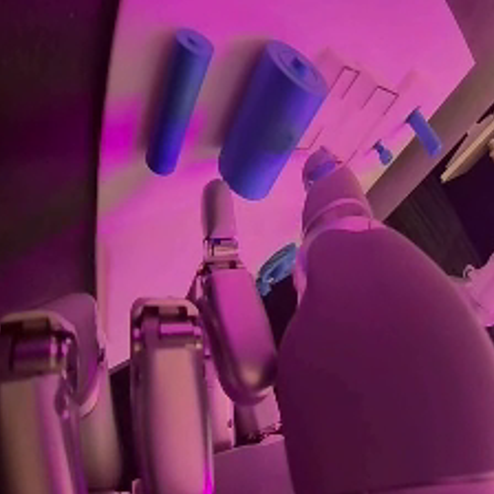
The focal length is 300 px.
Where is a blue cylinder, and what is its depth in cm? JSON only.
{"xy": [285, 91], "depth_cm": 11.1}
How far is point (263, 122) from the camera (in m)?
0.120
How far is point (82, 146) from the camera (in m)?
0.101
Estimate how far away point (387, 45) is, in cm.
17.0
